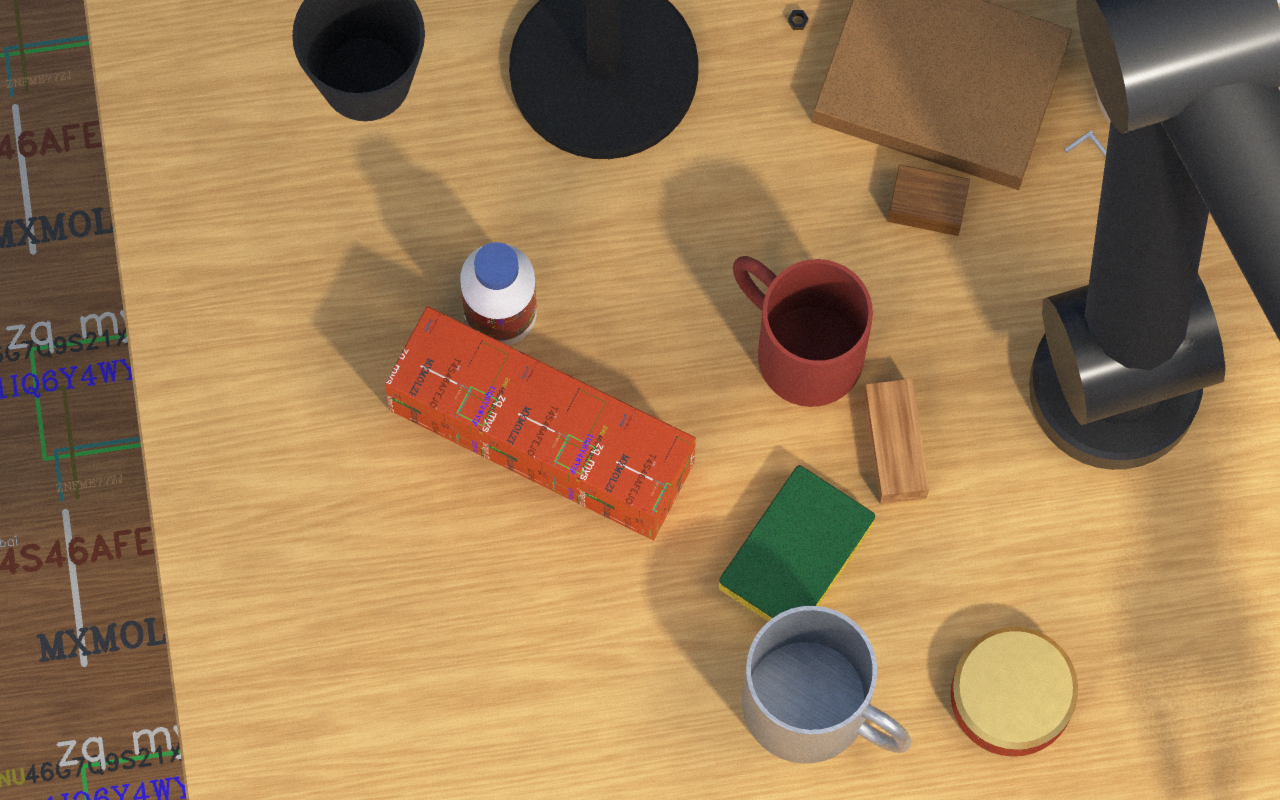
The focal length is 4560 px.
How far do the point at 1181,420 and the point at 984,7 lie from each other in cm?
33.1

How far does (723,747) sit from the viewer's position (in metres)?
3.122

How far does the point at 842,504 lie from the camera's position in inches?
123.63

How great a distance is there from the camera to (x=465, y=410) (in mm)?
3106

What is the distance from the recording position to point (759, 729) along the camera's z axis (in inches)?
121.27

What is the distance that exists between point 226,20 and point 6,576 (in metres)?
0.878

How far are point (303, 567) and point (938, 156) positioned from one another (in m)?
0.532

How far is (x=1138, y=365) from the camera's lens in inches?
118.95

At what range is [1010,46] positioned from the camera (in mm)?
3224

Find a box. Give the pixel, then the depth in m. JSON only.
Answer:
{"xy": [540, 423], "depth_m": 3.104}

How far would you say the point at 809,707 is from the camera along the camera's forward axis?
312.5cm

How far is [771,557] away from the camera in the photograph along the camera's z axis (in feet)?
10.270

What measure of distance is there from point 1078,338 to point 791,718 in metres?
0.335

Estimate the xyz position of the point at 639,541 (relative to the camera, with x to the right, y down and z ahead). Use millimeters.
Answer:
(0, 98, 3159)

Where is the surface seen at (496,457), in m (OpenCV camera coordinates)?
(-0.099, 0.040, 3.155)
